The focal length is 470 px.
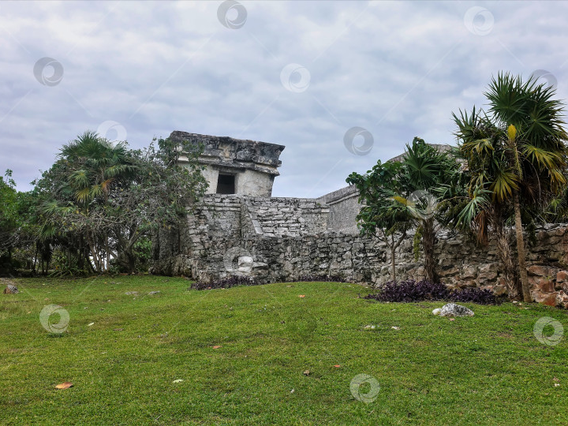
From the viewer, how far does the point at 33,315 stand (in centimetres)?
877

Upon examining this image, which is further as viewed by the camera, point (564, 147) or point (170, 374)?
point (564, 147)

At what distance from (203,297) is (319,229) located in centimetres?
792

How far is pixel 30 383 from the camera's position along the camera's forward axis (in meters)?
5.00

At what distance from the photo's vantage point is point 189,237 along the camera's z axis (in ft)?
51.2

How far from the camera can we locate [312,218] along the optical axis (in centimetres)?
1760

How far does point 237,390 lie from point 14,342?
12.6 feet

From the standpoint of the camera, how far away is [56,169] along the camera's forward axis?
1605 cm

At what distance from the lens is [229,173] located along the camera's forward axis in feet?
69.1

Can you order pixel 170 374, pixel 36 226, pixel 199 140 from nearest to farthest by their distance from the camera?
pixel 170 374, pixel 36 226, pixel 199 140

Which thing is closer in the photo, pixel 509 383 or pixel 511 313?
pixel 509 383

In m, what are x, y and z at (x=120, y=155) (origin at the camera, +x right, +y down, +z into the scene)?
(-5.76, -2.04, 16.51)

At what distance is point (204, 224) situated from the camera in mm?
16339

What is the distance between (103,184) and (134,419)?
1266cm

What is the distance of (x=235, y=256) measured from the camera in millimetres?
13732

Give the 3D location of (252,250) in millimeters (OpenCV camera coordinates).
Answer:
(-930, 1091, 13655)

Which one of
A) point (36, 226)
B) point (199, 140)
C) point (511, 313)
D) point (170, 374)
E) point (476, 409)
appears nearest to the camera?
point (476, 409)

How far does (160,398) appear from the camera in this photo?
461 centimetres

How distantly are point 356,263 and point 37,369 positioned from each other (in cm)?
821

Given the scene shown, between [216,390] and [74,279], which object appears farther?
[74,279]

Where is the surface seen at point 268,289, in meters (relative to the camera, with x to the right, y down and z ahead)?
(-0.36, 1.78, 10.84)

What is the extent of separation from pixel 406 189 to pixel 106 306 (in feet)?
22.7

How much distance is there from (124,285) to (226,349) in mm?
8649
